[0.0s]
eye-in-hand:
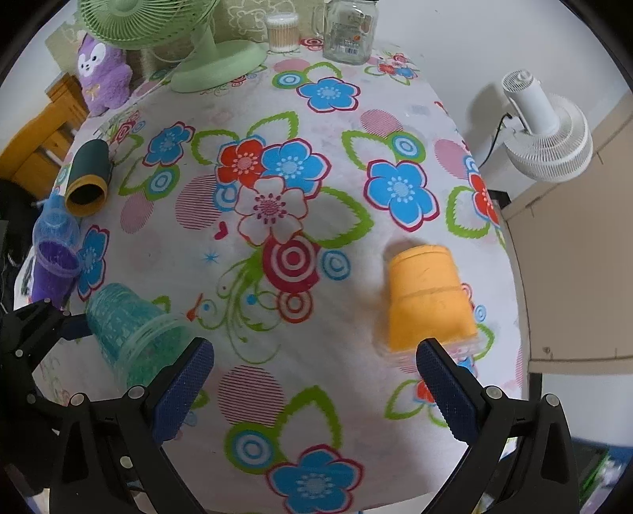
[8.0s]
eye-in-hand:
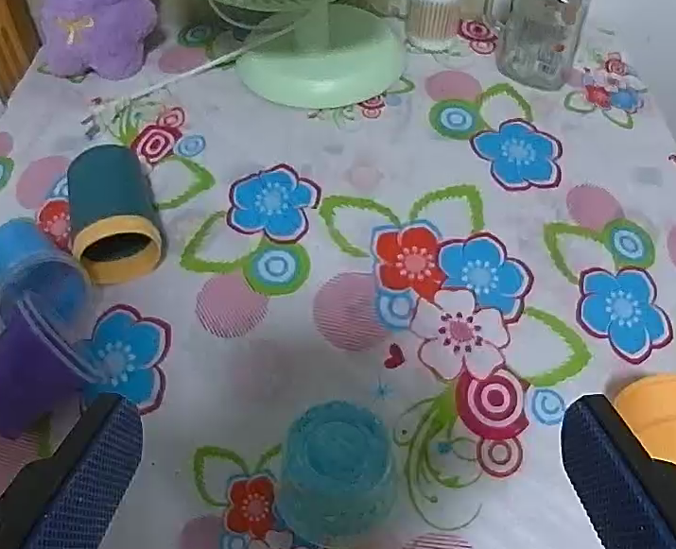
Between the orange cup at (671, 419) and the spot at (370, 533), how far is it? 190 mm.
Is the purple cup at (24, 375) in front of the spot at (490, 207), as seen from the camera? Yes.
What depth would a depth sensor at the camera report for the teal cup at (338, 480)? 266 mm.
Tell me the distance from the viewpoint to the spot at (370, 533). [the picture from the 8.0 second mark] 322 mm.
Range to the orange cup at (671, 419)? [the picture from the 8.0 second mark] 296 mm.
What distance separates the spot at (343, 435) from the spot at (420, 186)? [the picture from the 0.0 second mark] 250 mm.
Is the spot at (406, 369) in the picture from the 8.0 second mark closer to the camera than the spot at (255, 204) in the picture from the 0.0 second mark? No.
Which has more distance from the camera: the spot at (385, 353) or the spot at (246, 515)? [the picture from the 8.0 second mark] The spot at (385, 353).
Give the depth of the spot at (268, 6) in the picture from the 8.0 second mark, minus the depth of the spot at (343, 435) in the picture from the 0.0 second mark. 270 mm.
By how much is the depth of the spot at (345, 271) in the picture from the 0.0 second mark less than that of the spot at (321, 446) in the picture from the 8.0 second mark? 71 mm.
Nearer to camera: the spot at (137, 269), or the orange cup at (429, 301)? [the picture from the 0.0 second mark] The orange cup at (429, 301).
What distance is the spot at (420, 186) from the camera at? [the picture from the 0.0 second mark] 227 mm.
